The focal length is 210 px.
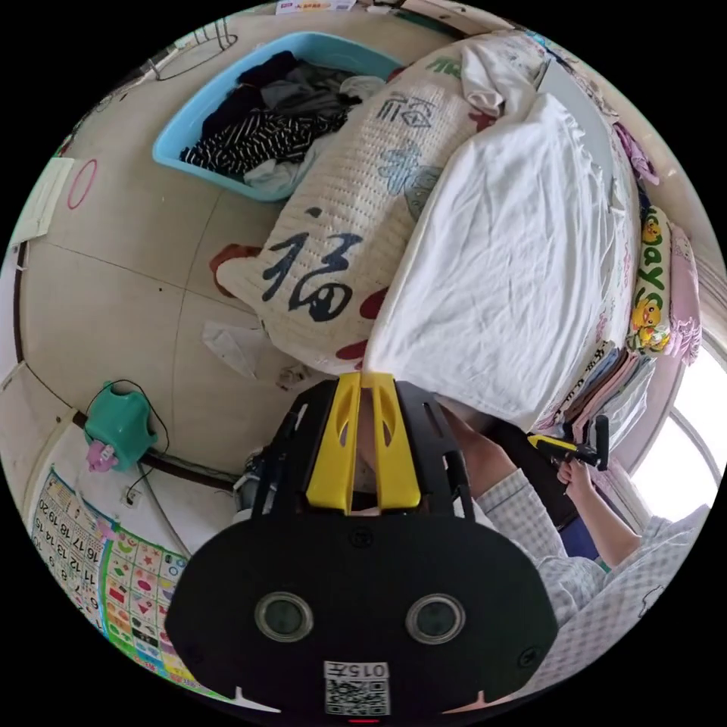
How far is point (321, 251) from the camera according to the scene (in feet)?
0.557

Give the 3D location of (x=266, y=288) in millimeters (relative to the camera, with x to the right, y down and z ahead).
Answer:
(-98, -80, 184)

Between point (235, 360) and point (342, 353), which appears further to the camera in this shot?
point (235, 360)

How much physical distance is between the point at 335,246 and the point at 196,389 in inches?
32.03

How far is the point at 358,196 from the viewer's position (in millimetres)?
154

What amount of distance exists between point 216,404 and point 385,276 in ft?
2.744

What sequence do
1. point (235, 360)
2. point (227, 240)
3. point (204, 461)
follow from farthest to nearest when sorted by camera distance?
point (204, 461) → point (235, 360) → point (227, 240)

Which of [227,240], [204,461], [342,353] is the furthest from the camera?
[204,461]

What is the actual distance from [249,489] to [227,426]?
279mm

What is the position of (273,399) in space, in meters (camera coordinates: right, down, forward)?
(-0.368, 0.109, 0.778)

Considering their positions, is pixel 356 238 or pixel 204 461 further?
pixel 204 461

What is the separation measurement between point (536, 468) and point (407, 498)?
1372 mm

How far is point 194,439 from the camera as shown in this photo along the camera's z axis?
750mm

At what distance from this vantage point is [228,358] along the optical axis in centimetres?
64.3

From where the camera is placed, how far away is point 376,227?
0.557 ft

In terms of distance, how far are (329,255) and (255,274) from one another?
3.14 inches

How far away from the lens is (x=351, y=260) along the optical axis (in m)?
0.175

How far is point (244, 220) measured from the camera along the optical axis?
45.6cm

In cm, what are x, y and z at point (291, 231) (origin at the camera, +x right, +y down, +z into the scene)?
(-7.2, -13.3, 16.9)

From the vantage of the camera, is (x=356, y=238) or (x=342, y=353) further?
(x=342, y=353)

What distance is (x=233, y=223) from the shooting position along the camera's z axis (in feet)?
1.468

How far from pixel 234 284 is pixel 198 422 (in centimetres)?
83.2

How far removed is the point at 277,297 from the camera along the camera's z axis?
186 mm
